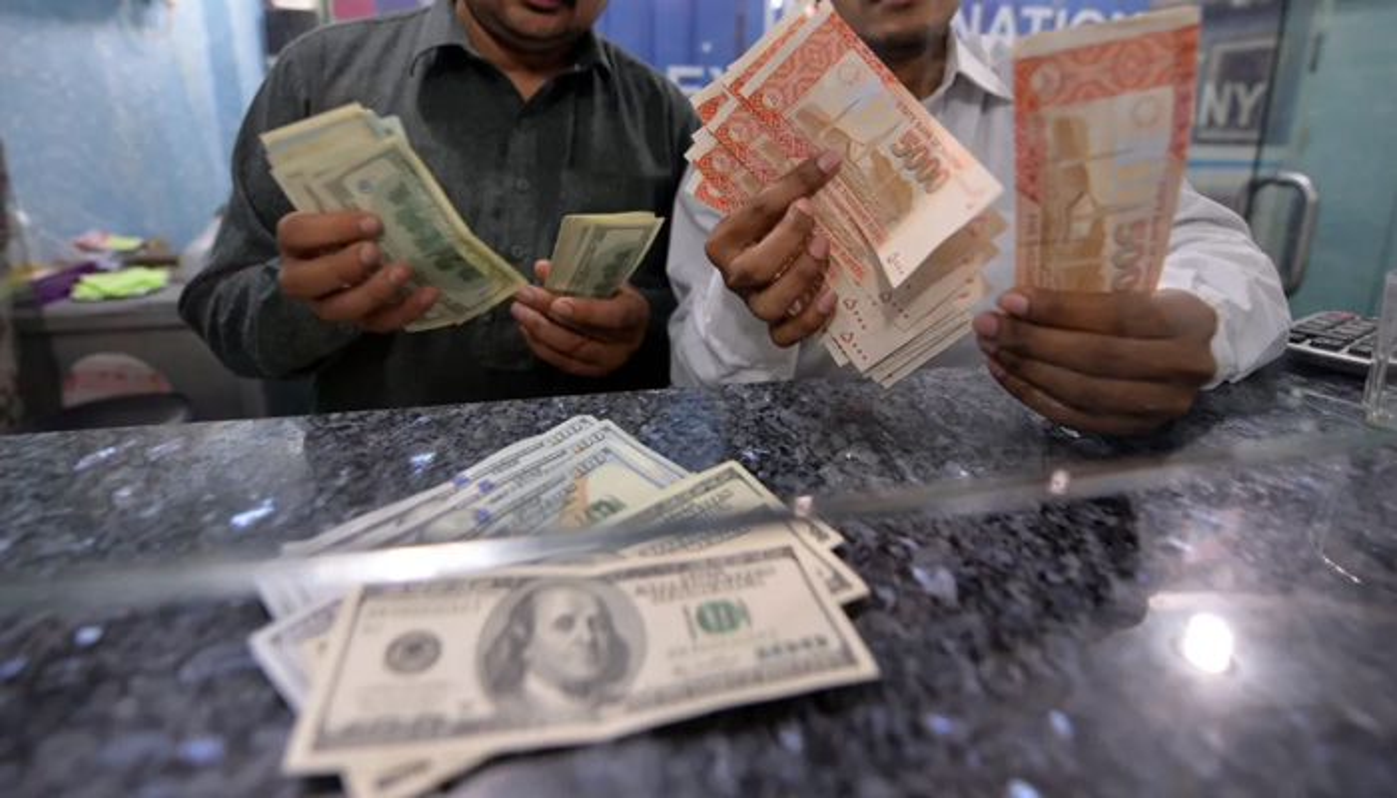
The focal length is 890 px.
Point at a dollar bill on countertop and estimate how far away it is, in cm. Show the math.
Location: (569, 657)
Edge pixels: (310, 697), (841, 613)
Size in the image = sqrt((841 - 310)^2 + (697 - 613)^2) = 538 px
Real size ≈ 15.0 cm
Distance = focal length * real size / size in the image = 890 * 15.0 / 538 = 24.8 cm
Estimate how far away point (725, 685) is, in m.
0.241
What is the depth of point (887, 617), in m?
0.275
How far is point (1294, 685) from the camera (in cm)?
25.0
